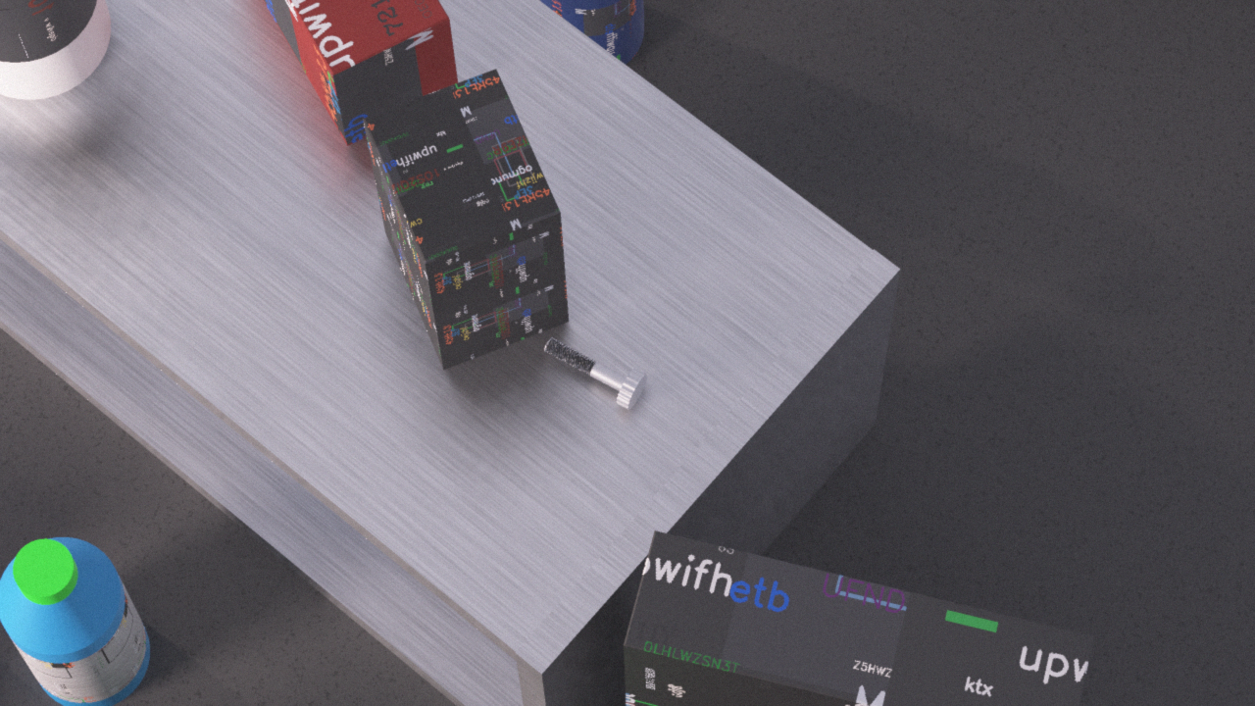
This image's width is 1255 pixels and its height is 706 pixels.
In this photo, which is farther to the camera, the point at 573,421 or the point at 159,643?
the point at 159,643

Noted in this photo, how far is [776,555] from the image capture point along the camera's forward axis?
5.733 feet

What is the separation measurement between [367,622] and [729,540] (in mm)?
205

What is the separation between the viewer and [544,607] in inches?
59.76

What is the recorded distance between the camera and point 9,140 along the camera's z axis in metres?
1.613

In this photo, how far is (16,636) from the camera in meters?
1.628

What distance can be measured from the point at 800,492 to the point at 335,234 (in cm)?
30.2

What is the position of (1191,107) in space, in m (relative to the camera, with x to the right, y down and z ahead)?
(0.320, -0.139, 1.845)

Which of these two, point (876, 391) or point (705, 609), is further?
point (876, 391)

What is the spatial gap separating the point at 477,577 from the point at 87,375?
13.73 inches

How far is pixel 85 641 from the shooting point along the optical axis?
1626 millimetres

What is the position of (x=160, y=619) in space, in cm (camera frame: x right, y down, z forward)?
(-25.0, 14.2, 173.8)

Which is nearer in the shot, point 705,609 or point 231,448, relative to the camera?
point 705,609

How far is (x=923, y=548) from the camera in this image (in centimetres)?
174.8

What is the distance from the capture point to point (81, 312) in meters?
1.789

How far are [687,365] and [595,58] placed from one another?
0.172m

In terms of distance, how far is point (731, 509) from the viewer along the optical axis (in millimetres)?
1615
